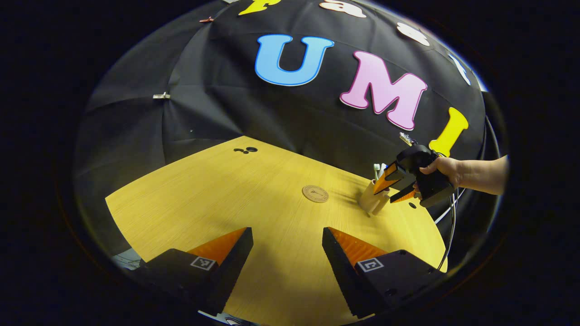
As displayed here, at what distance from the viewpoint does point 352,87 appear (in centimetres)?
45.4

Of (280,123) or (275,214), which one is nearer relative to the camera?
(275,214)

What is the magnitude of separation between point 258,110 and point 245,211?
21.15 inches

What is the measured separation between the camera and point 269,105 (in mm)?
606

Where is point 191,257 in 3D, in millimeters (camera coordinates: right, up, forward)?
(-69, -72, 64)

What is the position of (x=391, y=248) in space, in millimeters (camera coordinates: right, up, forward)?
(271, -249, 254)

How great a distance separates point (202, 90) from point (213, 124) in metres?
0.225

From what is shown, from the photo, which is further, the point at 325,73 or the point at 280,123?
the point at 280,123

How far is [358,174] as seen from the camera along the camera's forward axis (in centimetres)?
68.6

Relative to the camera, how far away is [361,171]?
0.673 metres

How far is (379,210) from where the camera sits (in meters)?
0.369

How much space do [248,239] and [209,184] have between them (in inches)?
10.46

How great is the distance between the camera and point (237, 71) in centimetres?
51.2

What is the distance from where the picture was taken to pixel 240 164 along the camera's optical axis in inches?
19.08

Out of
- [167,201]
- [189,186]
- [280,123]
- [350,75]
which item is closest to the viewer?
[167,201]

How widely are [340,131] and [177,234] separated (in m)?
0.676

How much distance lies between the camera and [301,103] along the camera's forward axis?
1.842ft

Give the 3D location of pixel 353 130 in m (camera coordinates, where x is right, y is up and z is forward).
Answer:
(0.278, 0.177, 0.569)

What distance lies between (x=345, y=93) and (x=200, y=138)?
29.02 inches

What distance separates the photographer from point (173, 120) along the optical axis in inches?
20.86

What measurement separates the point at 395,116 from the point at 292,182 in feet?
1.743

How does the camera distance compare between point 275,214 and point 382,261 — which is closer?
point 382,261

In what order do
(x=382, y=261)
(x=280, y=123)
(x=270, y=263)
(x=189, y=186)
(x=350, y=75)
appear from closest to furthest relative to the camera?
(x=382, y=261)
(x=270, y=263)
(x=189, y=186)
(x=350, y=75)
(x=280, y=123)
